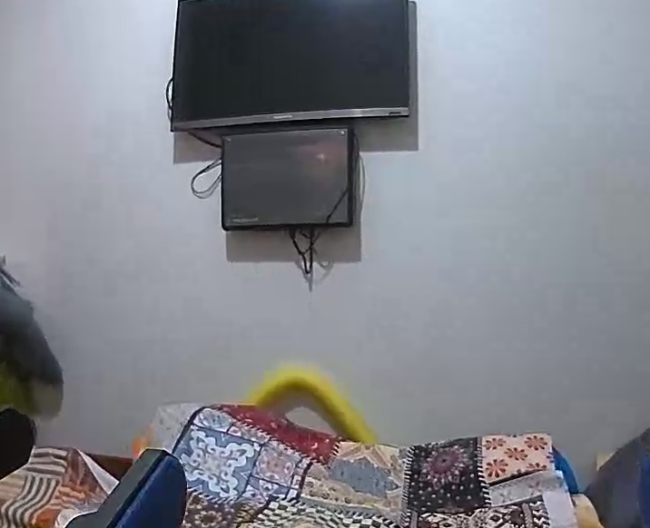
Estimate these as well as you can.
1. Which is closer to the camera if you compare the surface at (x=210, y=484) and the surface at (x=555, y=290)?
surface at (x=210, y=484)
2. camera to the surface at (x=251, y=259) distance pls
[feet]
5.6
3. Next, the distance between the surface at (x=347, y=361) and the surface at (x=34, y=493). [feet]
3.2
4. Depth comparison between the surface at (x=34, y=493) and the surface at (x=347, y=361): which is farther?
surface at (x=347, y=361)
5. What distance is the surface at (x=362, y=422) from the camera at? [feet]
5.5
